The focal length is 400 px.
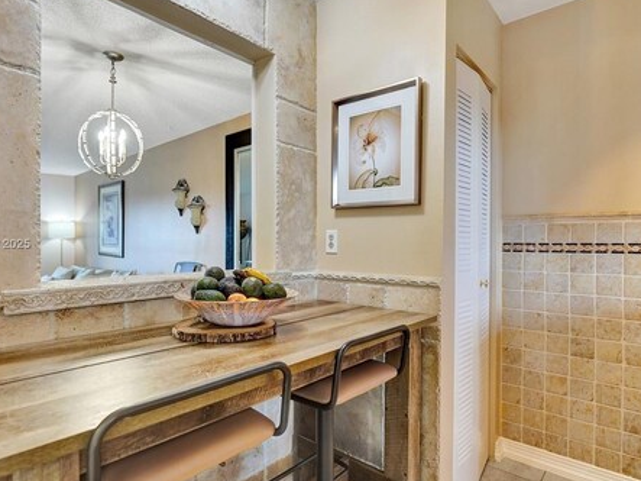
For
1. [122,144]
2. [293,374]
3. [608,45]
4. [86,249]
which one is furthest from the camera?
[86,249]

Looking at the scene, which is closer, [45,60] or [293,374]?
[293,374]

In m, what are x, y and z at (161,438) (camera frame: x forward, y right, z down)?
(0.81, -0.33, 0.41)

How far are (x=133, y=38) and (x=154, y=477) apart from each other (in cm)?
247

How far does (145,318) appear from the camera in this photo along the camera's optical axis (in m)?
1.40

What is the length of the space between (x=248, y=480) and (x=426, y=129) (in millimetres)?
1653

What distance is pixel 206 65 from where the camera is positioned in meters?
2.76

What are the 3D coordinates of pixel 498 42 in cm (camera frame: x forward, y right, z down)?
(232, 100, -112)

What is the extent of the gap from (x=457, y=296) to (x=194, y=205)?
10.3ft

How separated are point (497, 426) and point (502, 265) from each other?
3.03 ft

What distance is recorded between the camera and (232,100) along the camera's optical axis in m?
3.42

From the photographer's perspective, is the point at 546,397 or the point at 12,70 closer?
the point at 12,70

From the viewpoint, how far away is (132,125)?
2.80 meters

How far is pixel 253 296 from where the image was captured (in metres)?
1.26

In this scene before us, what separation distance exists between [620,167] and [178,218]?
13.2 ft

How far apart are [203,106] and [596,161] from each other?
2982mm

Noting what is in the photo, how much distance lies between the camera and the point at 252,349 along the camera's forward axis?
1113 mm

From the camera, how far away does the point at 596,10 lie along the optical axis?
6.82 feet

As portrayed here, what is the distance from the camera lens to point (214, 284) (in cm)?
128

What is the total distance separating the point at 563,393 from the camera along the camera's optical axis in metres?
2.14

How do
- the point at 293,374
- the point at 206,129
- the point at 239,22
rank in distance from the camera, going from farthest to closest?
1. the point at 206,129
2. the point at 239,22
3. the point at 293,374

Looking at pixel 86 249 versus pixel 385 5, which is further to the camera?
pixel 86 249

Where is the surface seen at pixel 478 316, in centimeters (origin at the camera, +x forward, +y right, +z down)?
(203, 79, 38)
